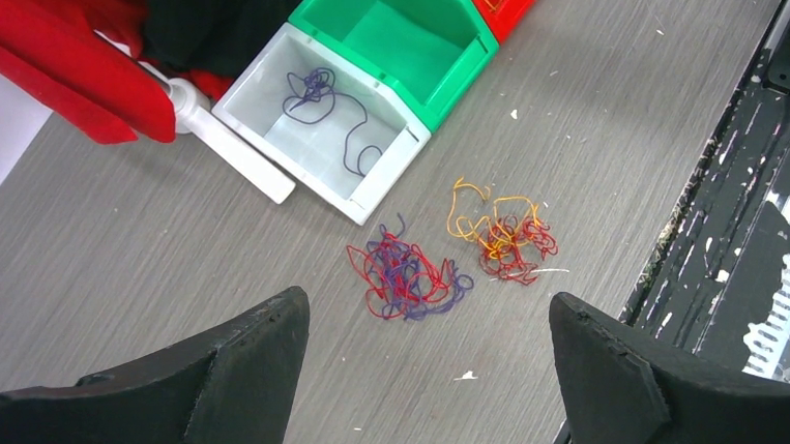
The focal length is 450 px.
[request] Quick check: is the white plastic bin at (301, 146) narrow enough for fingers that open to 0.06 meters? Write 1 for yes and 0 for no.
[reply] 0
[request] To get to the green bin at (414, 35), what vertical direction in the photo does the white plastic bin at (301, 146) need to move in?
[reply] up
